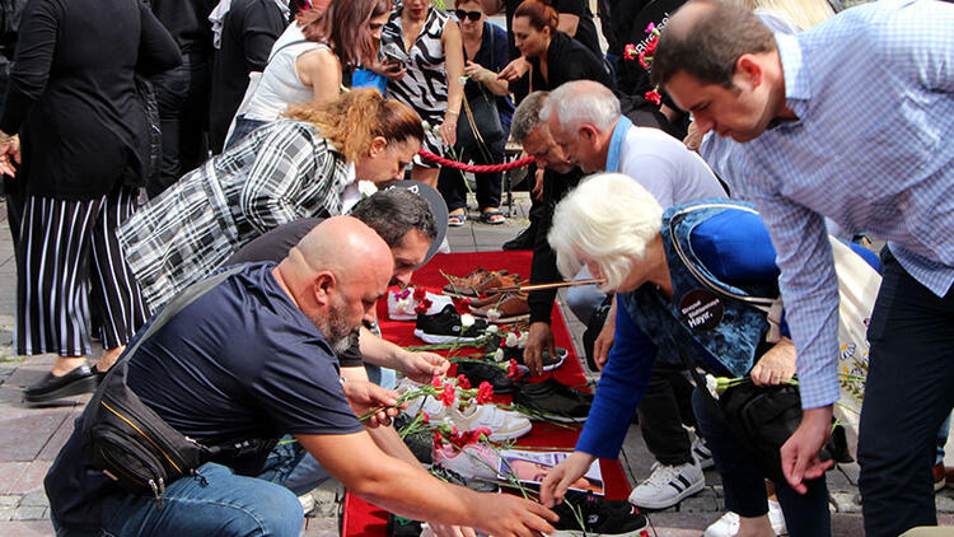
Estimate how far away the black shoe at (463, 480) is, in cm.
340.0
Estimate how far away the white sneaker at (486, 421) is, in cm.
381.2
